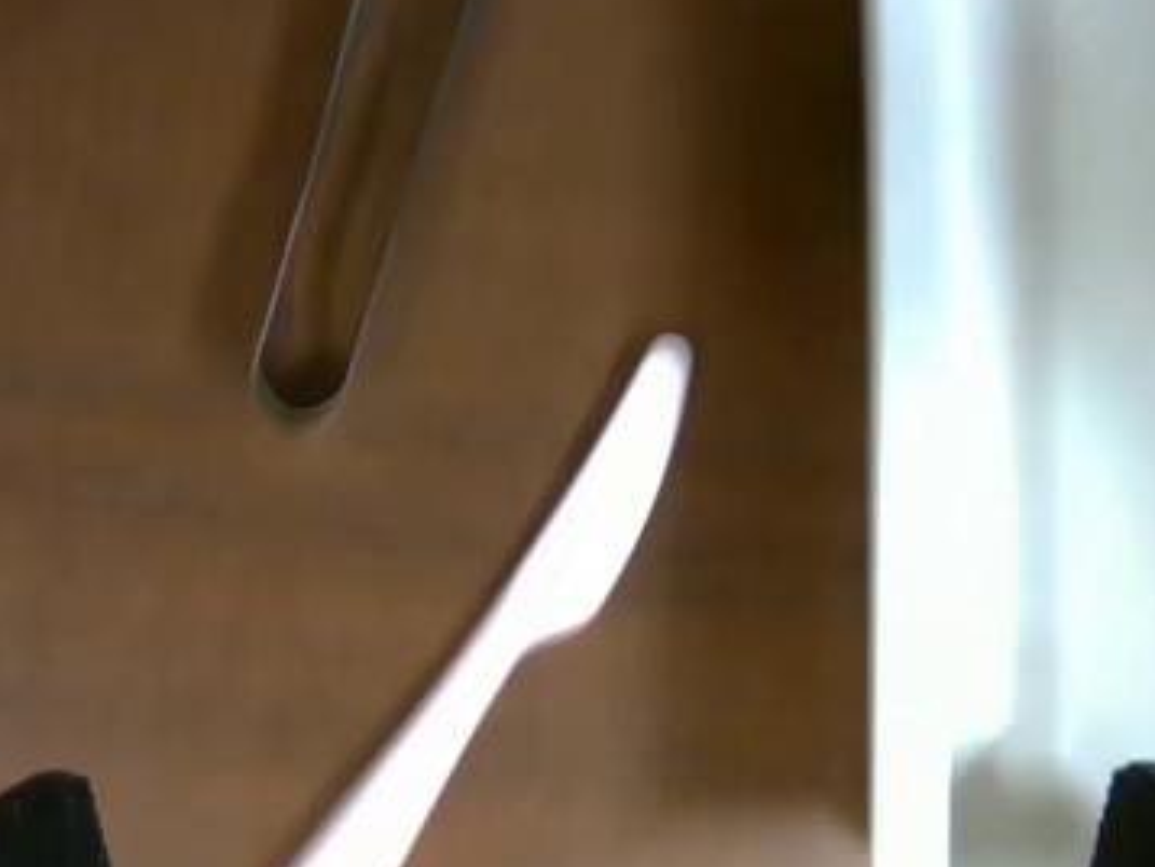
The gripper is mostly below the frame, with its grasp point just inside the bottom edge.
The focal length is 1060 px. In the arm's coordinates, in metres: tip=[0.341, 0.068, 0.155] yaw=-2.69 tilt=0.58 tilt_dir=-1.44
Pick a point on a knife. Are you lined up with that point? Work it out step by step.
Knife: at (493, 664)
Where the gripper would land: (467, 649)
Gap right in the image: about 0.006 m
Gap up in the image: about -0.004 m
Image right, in the arm's axes = (cos(yaw), sin(yaw)) = (cos(-2.69), sin(-2.69)) = (-0.900, -0.436)
Image up, in the arm's axes = (-sin(yaw), cos(yaw)) = (0.436, -0.900)
Move = gap right * image right + gap up * image up = 0.006 * (-0.900, -0.436) + (-0.004) * (0.436, -0.900) = (-0.007, 0.001) m
New position = tip + move = (0.341, 0.068) + (-0.007, 0.001) = (0.334, 0.069) m
Length of the move = sqrt((-0.007)^2 + 0.001^2) = 0.007 m
Lined up (within 0.02 m)? 0.007 < 0.02, so yes
